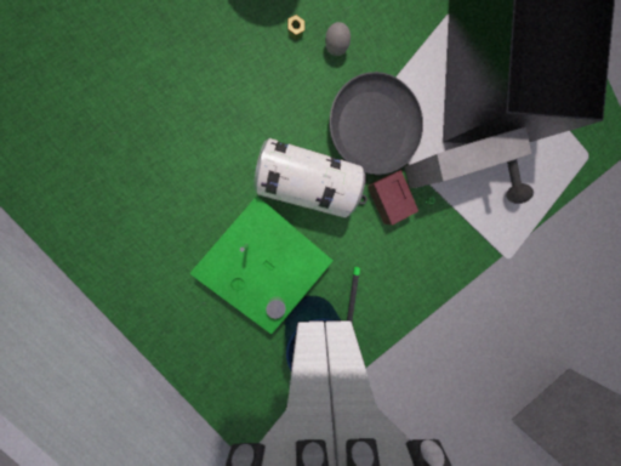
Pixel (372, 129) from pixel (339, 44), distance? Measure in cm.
approx. 10.9 centimeters

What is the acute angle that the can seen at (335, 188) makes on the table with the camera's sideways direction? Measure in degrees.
approx. 14°

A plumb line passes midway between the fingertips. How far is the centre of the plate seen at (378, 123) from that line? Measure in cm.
approx. 20.7 centimeters

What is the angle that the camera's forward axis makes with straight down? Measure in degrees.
approx. 9°

